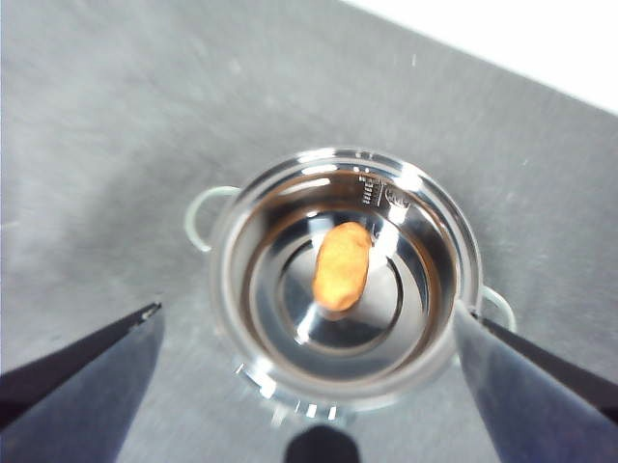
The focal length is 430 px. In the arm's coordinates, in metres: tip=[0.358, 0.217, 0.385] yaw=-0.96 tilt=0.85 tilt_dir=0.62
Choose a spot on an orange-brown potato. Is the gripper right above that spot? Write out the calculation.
Orange-brown potato: at (343, 265)
Spot straight below the gripper: (314, 399)
Error right in the image ≈ 0.025 m
Error up in the image ≈ 0.120 m
Image right, in the arm's axes = (cos(yaw), sin(yaw)) = (cos(-0.96), sin(-0.96)) = (0.574, -0.819)
Image up, in the arm's axes = (-sin(yaw), cos(yaw)) = (0.819, 0.574)
Move = error right · image right + error up · image up = 0.025 · (0.574, -0.819) + 0.120 · (0.819, 0.574) = (0.113, 0.048) m
New position = tip + move = (0.358, 0.217) + (0.113, 0.048) = (0.471, 0.265) m
Distance to move = √(0.113² + 0.048²) = 0.123 m
Lined up (within 0.02 m)? 0.123 ≥ 0.02, so no
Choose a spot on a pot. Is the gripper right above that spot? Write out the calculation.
Pot: at (224, 290)
Spot straight below the gripper: (314, 399)
Error right in the image ≈ -0.080 m
Error up in the image ≈ 0.089 m
Image right, in the arm's axes = (cos(yaw), sin(yaw)) = (cos(-0.96), sin(-0.96)) = (0.574, -0.819)
Image up, in the arm's axes = (-sin(yaw), cos(yaw)) = (0.819, 0.574)
Move = error right · image right + error up · image up = -0.080 · (0.574, -0.819) + 0.089 · (0.819, 0.574) = (0.027, 0.117) m
New position = tip + move = (0.358, 0.217) + (0.027, 0.117) = (0.385, 0.334) m
Distance to move = √(0.027² + 0.117²) = 0.120 m
Lined up (within 0.02 m)? 0.120 ≥ 0.02, so no
